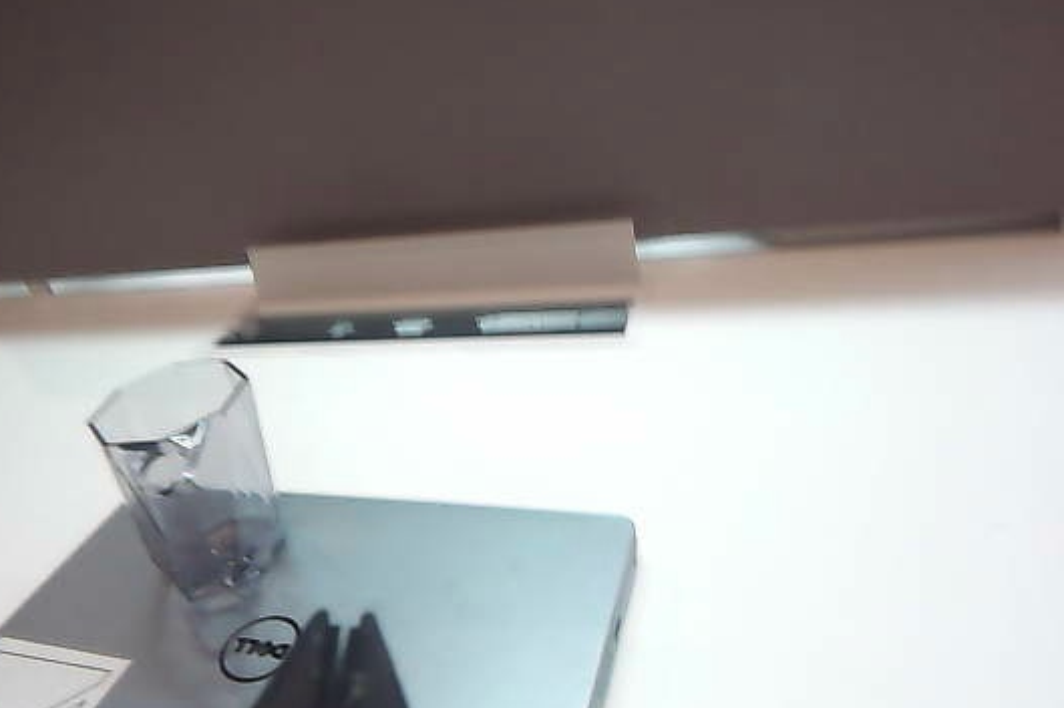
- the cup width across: 0.07 metres
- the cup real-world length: 0.12 metres
